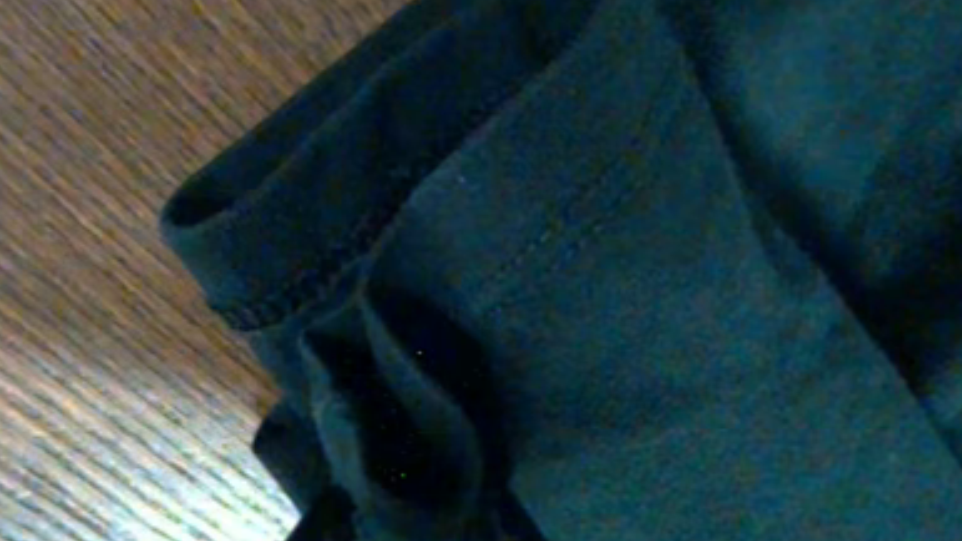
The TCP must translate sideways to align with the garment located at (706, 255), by 0.031 metres right.
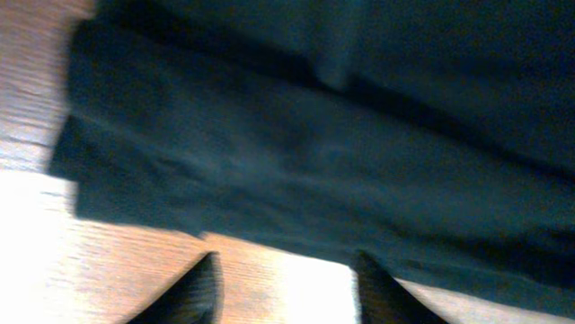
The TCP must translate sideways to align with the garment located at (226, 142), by 0.023 metres left.
